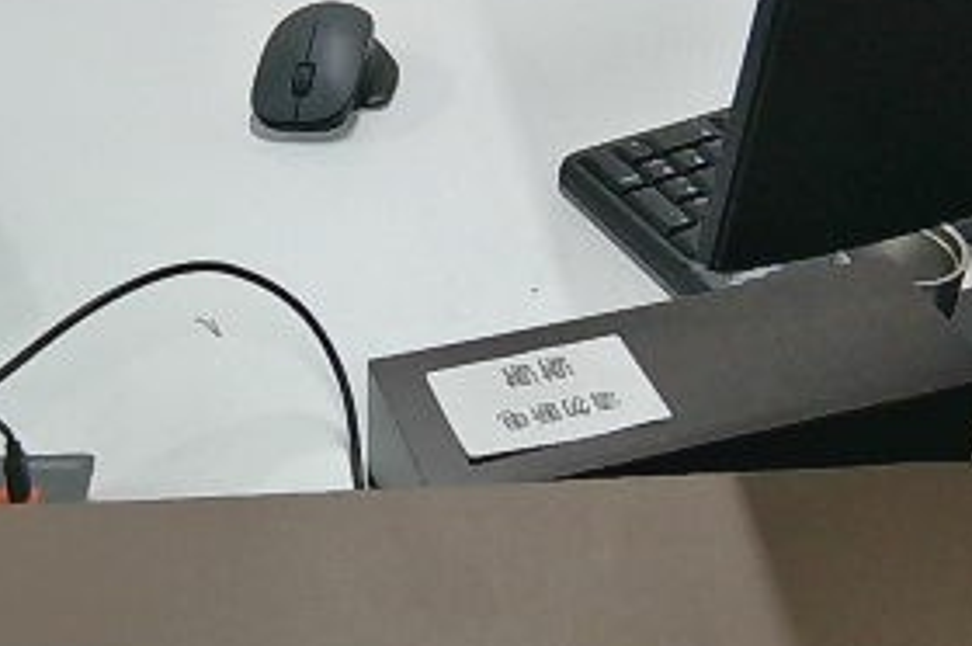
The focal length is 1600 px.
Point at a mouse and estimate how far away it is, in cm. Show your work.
Position in the image: (324, 67)
Endpoints: (250, 107), (375, 40)
Size in the image = √((375 - 250)² + (107 - 40)²) = 142 px
Real size ≈ 7.9 cm
Distance from the camera = focal length × real size / size in the image = 1600 × 7.9 / 142 = 89.0 cm
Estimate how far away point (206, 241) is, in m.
0.78
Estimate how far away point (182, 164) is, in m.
0.83
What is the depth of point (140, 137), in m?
0.85
